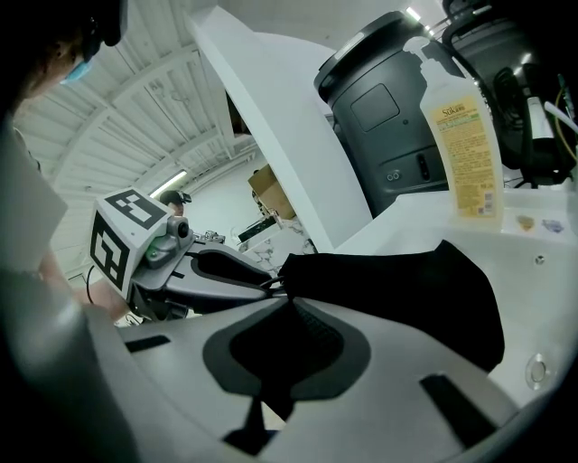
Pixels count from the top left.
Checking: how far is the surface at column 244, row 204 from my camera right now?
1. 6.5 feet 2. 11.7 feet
2. 11.7 feet
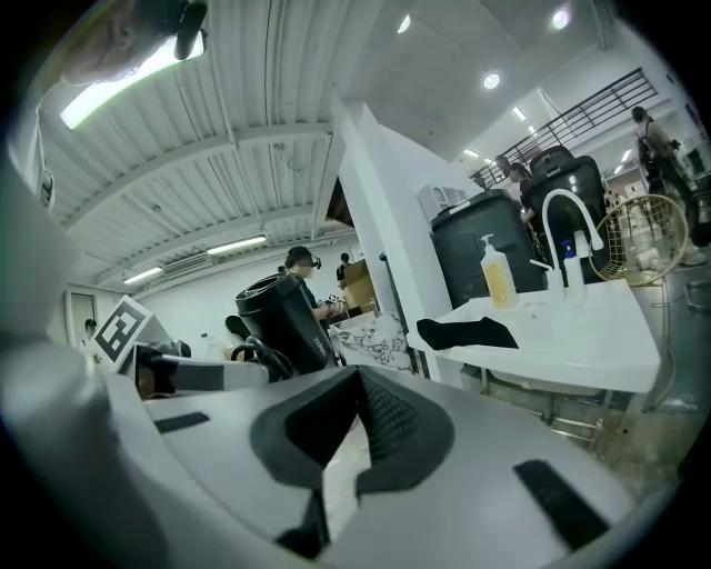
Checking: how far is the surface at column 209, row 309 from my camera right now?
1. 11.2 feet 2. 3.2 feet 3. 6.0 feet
1. 11.2 feet
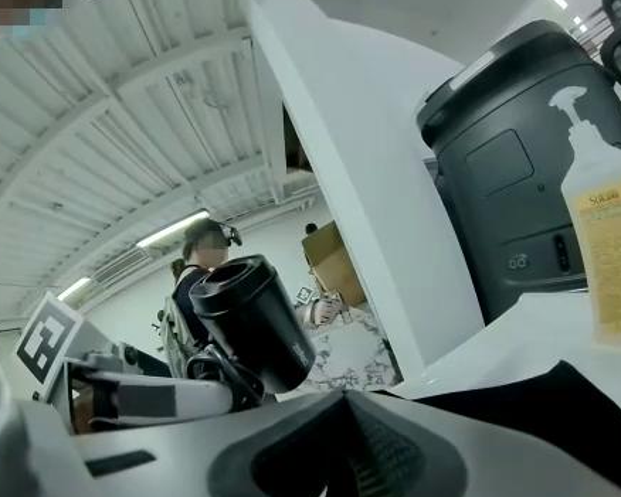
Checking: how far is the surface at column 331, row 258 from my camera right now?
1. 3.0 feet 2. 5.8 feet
2. 5.8 feet
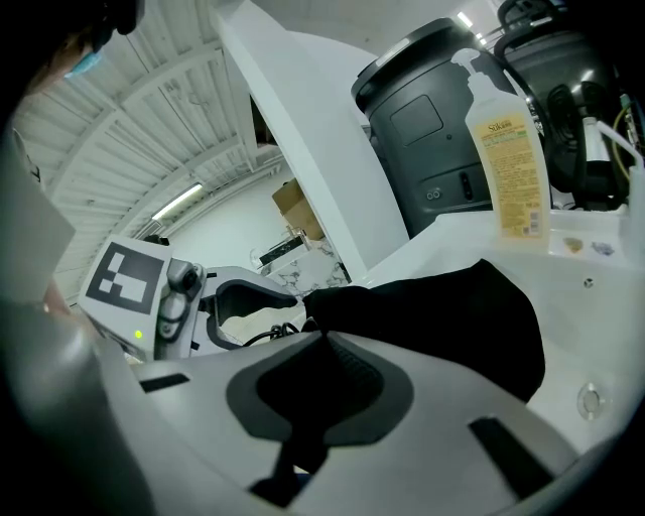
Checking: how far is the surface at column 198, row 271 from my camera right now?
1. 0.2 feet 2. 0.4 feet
2. 0.4 feet
